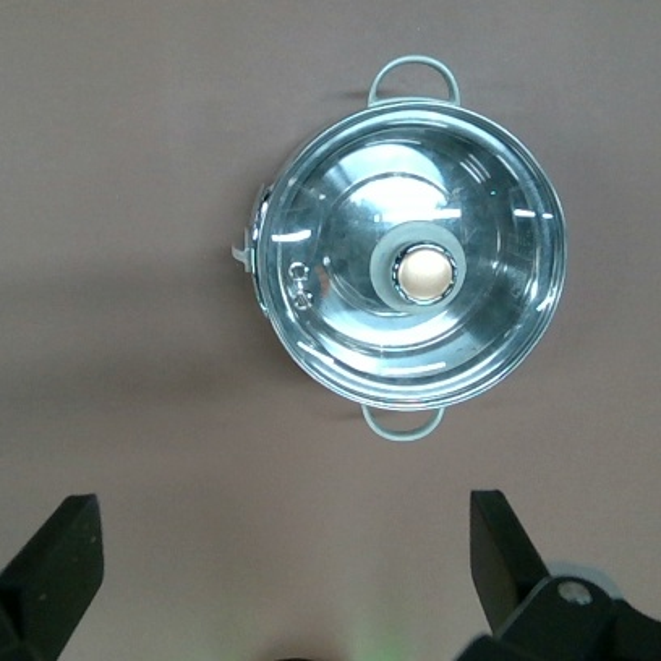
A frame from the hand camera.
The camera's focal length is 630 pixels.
- lateral gap from the gripper to the pot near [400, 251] (mm): right: 64
- jaw tips to the pot forward along the gripper's pointing direction (mm): 279
